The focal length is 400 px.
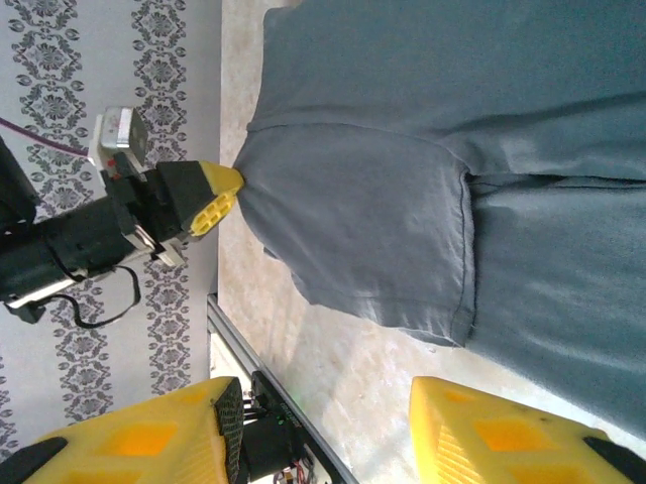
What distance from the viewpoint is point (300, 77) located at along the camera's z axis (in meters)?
0.36

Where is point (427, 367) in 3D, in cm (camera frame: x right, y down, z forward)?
(7.4, 8.6, 28.1)

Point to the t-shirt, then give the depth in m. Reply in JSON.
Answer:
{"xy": [455, 151], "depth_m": 0.225}

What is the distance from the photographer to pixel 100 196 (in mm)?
563

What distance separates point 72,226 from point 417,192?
0.25 metres

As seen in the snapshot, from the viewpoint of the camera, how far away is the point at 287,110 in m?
0.36

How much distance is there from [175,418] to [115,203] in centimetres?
25.5

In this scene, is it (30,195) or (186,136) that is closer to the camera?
(30,195)

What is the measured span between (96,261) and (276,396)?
283 mm

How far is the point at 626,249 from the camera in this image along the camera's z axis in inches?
6.77

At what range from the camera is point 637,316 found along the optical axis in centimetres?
17.1

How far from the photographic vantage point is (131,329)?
651mm

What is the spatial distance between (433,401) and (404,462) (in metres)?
0.28

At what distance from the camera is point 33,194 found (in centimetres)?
29.8

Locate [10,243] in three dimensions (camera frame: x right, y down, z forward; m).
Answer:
(-0.227, -0.002, 0.285)

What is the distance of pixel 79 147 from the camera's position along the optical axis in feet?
1.75

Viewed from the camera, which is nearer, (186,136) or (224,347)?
(186,136)

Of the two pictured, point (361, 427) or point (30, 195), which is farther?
point (361, 427)
